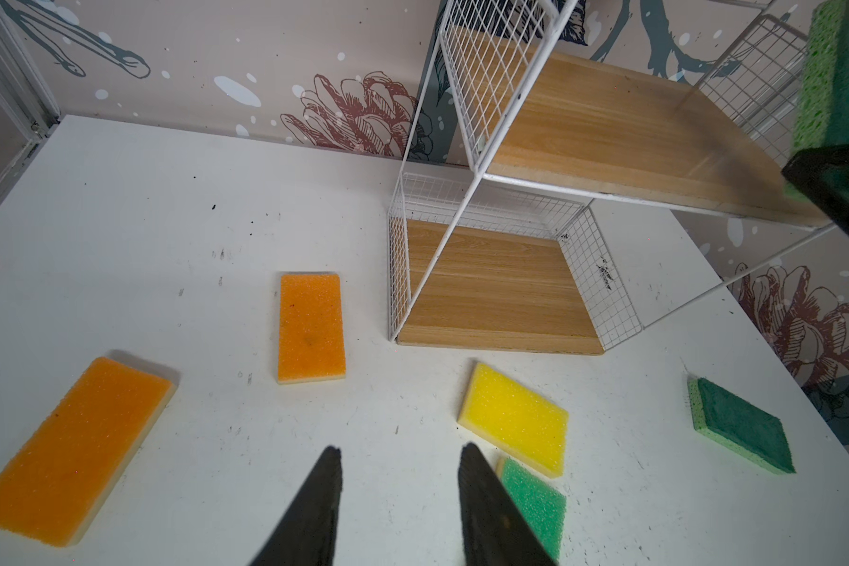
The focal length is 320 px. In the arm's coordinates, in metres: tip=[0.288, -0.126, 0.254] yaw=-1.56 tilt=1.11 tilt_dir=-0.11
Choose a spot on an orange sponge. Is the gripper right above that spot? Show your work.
Orange sponge: pixel (47, 494)
Spot straight below the gripper: (330, 504)
Offset right in the image ≈ -0.208 m
Offset up in the image ≈ 0.004 m
Image right, in the arm's axes = (cos(yaw), sin(yaw)) = (cos(-1.56), sin(-1.56)) = (0.011, -1.000)
Image up, in the arm's axes = (-sin(yaw), cos(yaw)) = (1.000, 0.011)
Move = offset right · image right + offset up · image up = -0.208 · (0.011, -1.000) + 0.004 · (1.000, 0.011) = (0.002, 0.208) m
Target = tip + move = (0.288, -0.126) + (0.002, 0.208) = (0.290, 0.082) m
Length of the move = √(0.002² + 0.208²) = 0.208 m
Lined up (within 0.02 m)? 0.208 ≥ 0.02, so no
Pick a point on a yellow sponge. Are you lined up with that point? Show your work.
Yellow sponge: pixel (506, 413)
Spot straight below the gripper: (330, 504)
Offset right in the image ≈ 0.180 m
Offset up in the image ≈ 0.077 m
Image right, in the arm's axes = (cos(yaw), sin(yaw)) = (cos(-1.56), sin(-1.56)) = (0.011, -1.000)
Image up, in the arm's axes = (-sin(yaw), cos(yaw)) = (1.000, 0.011)
Move = offset right · image right + offset up · image up = 0.180 · (0.011, -1.000) + 0.077 · (1.000, 0.011) = (0.079, -0.179) m
Target = tip + move = (0.288, -0.126) + (0.079, -0.179) = (0.367, -0.305) m
Length of the move = √(0.079² + (-0.179)²) = 0.196 m
Lined up (within 0.02 m)? 0.196 ≥ 0.02, so no
